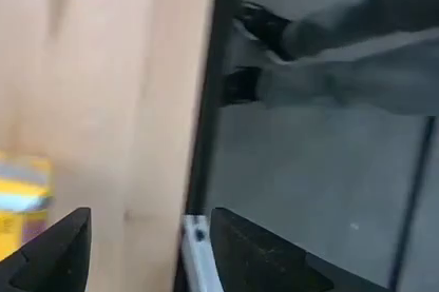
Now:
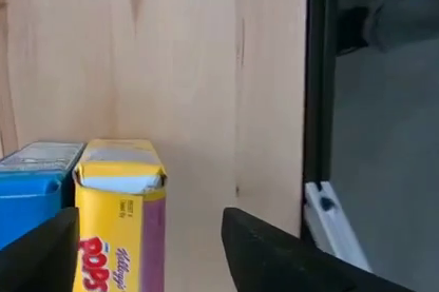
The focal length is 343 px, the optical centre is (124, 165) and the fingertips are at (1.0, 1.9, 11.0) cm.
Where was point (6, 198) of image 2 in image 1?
out of view
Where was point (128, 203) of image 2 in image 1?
[8, 221]
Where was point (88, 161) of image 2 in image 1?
out of view
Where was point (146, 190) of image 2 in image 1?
[28, 209]
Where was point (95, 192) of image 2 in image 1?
out of view
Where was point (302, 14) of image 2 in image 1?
[196, 63]
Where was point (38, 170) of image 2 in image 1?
out of view
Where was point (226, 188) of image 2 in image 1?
[116, 213]
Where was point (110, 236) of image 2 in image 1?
out of view
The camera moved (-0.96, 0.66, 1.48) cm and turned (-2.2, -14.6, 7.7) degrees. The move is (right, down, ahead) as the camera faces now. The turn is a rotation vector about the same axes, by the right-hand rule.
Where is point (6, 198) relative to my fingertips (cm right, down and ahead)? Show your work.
In image 1: out of view, so can't triangulate
Depth by eye ≈ 14.0 cm
Right of the camera = (x - centre x) · depth / focal length = (6 - 124) · 14.0 / 343 = -4.8 cm
Down from the camera = (y - centre y) · depth / focal length = (198 - 165) · 14.0 / 343 = 1.3 cm
From the fingertips = (right, down, depth) - fingertips = (-4.8, 1.3, 14.0) - (1.0, 1.9, 11.0) = (-5.8, -0.6, 3.0) cm
If I closed now, would that point be between the fingertips? no
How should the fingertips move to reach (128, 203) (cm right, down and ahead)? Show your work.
In image 1: (8, 221)
Lens distortion: small
With the camera's turn undone = (8, 221) rotated by (2.2, 14.6, -7.7) degrees = (107, 214)
Parallax in x = 107 - 128 = -21 px
Pixels from centre = 107 - 124 = -17 px
Depth = (focal length · move right - pixels from centre · move ahead) / parallax = (343 · (-0.96) - (-17) · 1.48) / (-21) = (-329.28 - (-25.16)) / (-21) = -304.12 / (-21) = 14.5 cm
Right of the camera = (x - centre x) · depth / focal length = (128 - 124) · 14.5 / 343 = 0.2 cm
Down from the camera = (y - centre y) · depth / focal length = (203 - 165) · 14.5 / 343 = 1.6 cm
From the fingertips = (right, down, depth) - fingertips = (0.2, 1.6, 14.5) - (1.0, 1.9, 11.0) = (-0.8, -0.3, 3.5) cm
If I closed now, would that point be between the fingertips? no
